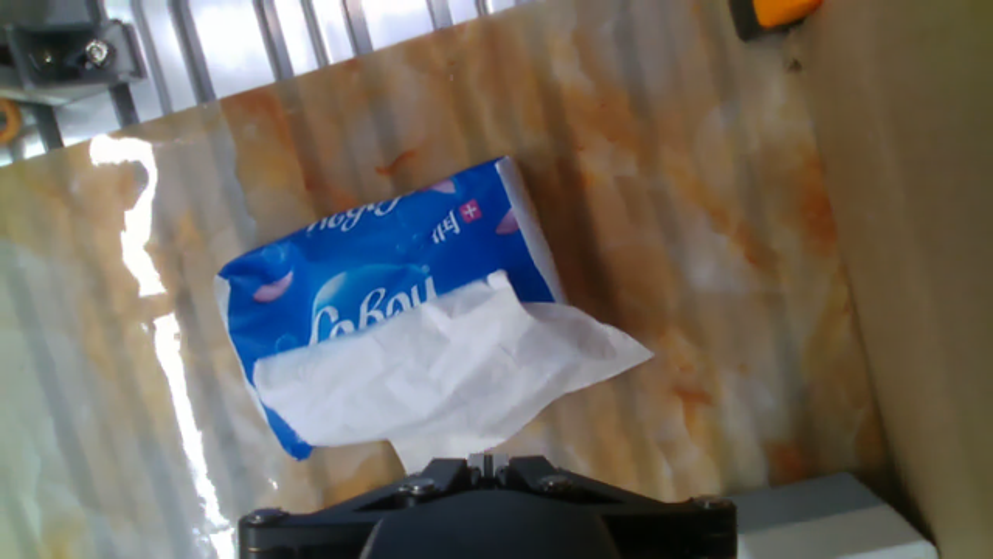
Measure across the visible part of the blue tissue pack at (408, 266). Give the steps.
Real span ≈ 14.2 cm
Edges: (225, 320), (539, 228)
Apparent span = √((539 - 225)² + (320 - 228)²) = 327 px
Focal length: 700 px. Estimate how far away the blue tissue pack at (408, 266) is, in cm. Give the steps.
Depth = focal length × real span / apparent span = 700 × 14.2 / 327 = 30.4 cm
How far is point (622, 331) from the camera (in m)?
0.341
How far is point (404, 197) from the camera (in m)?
0.308
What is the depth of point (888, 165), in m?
0.229
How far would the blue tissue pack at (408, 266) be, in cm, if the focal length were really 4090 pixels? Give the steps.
Depth = focal length × real span / apparent span = 4090 × 14.2 / 327 = 177.6 cm
